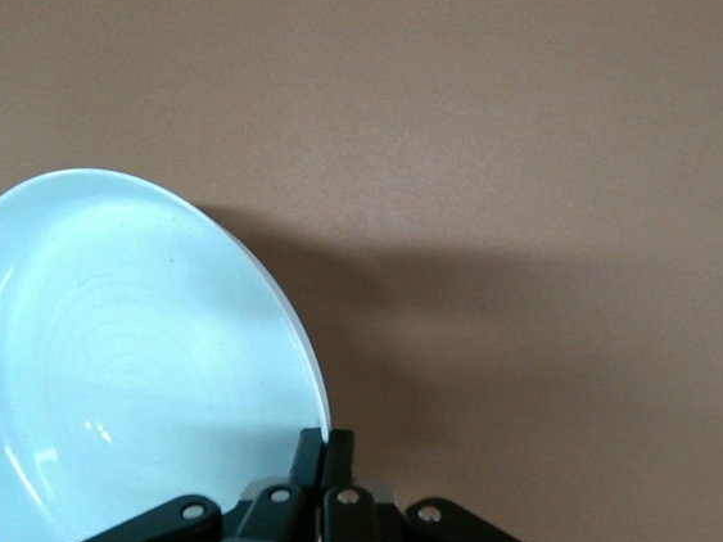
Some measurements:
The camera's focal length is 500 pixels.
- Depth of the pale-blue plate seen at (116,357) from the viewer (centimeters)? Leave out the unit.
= 18.9
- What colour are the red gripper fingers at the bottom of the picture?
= Black
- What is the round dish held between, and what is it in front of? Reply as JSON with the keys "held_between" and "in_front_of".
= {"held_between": "black gripper jaws", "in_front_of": "plain brown surface"}
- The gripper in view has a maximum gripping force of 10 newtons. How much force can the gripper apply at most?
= The gripper can apply at most 10 newtons.
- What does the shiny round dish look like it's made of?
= Glazed ceramic, or possibly plastic
